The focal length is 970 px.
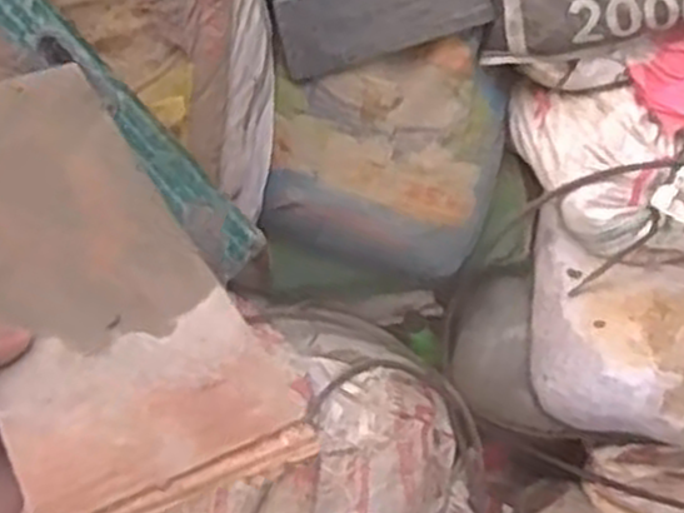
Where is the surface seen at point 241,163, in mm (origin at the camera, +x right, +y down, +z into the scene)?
(-127, -118, 1230)

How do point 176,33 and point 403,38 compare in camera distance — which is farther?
point 403,38

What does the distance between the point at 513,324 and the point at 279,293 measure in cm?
33.5

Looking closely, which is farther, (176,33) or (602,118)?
(602,118)

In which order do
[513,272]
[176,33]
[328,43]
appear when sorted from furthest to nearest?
[513,272], [328,43], [176,33]

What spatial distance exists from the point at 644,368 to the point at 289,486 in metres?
0.484

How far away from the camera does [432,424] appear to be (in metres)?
1.435

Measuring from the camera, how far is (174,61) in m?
1.113

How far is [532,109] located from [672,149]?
0.192m

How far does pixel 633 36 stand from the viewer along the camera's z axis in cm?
131.2

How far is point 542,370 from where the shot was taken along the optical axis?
1360 mm

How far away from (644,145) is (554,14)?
0.683ft

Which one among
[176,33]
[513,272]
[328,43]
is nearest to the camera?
[176,33]

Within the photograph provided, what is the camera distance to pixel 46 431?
433 mm

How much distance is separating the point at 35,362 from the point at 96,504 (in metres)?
0.088

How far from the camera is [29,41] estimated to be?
3.474ft

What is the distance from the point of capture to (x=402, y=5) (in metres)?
1.276

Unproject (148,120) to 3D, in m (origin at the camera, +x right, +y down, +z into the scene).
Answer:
(-0.211, -0.148, 1.046)

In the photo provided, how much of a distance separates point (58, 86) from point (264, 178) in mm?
636

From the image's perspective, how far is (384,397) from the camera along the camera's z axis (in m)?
1.352

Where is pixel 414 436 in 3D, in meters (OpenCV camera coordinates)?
(0.099, 0.248, 1.378)

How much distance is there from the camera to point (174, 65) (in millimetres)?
1112
